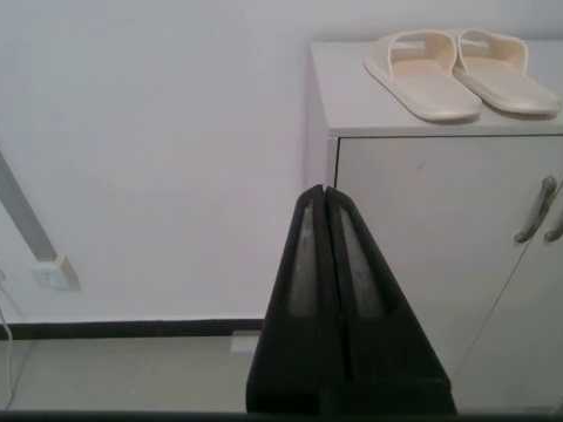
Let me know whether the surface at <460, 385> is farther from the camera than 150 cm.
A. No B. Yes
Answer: A. No
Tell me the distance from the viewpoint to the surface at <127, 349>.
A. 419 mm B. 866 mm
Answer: B. 866 mm
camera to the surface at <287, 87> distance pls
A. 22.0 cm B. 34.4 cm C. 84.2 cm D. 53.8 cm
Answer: D. 53.8 cm
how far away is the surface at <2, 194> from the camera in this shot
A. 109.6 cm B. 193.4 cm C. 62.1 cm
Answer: C. 62.1 cm
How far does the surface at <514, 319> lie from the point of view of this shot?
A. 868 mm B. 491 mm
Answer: B. 491 mm
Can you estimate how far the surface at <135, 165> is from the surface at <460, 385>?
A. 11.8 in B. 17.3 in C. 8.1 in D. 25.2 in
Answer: D. 25.2 in
